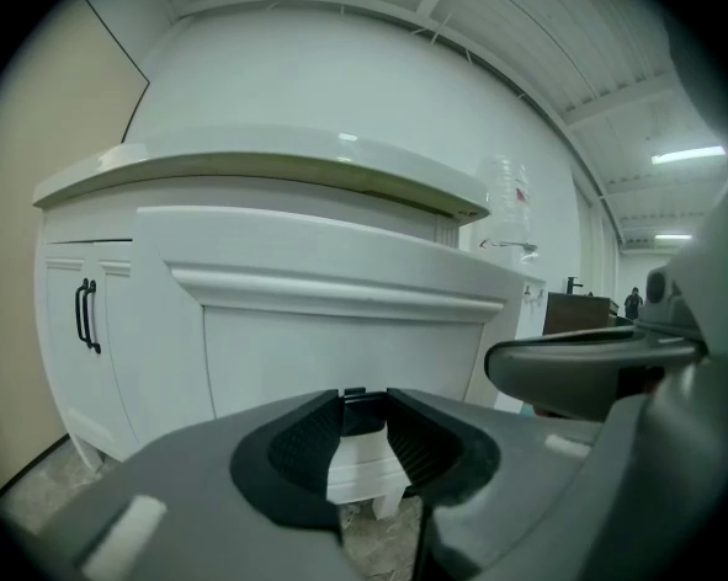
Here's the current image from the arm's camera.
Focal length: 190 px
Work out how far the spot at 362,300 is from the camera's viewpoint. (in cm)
Roughly 11.0 cm.
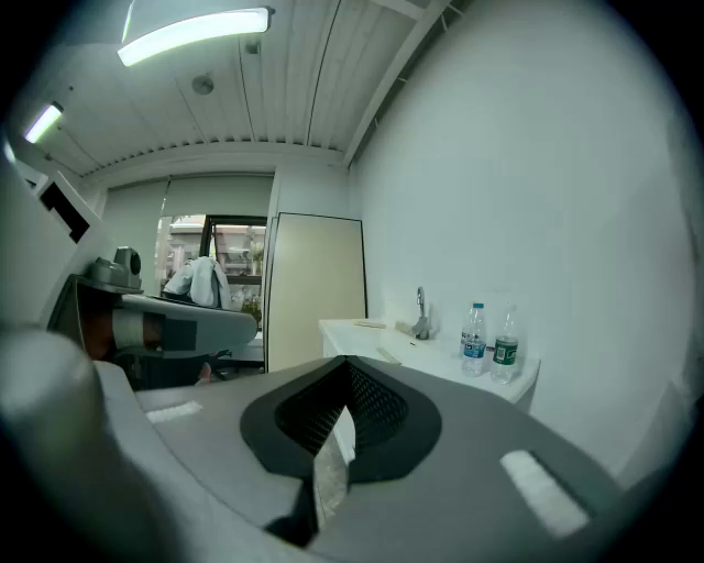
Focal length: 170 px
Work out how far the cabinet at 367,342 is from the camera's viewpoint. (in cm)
Roughly 78.6 cm.
